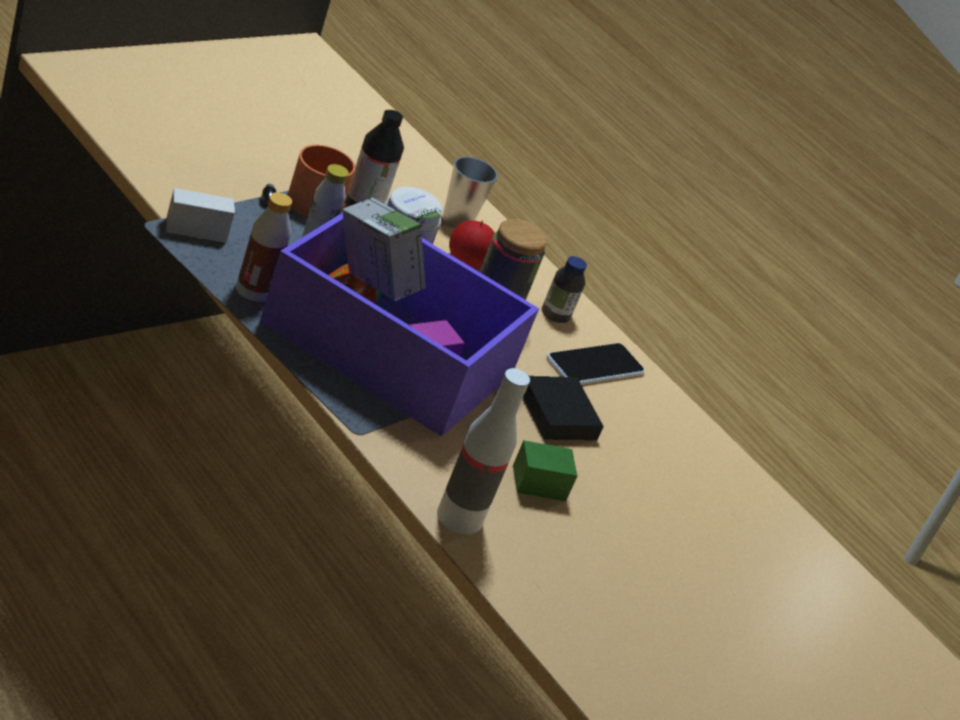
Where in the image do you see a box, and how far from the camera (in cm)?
(544, 470), 231.3 cm

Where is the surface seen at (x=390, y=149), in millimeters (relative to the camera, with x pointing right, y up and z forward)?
(-133, 312, 2682)

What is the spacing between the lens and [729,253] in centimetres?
429.4

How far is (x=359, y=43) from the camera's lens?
4.552 m

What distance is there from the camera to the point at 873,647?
7.581ft

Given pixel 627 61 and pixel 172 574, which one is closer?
pixel 172 574

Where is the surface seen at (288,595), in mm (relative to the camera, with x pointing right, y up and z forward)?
(-312, -384, 2952)

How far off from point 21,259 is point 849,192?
7.979ft

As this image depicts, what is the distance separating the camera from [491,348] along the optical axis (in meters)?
2.355

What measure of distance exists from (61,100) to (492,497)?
1.000 metres

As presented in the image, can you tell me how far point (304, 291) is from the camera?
2387 millimetres

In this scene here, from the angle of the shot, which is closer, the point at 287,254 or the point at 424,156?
the point at 287,254

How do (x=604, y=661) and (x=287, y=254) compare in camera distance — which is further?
(x=287, y=254)

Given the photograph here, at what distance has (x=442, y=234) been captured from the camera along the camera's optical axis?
9.083ft

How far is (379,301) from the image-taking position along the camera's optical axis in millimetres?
2567

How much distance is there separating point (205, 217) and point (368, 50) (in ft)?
6.841

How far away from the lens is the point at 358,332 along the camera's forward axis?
237.1cm

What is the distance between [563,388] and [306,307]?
14.82 inches
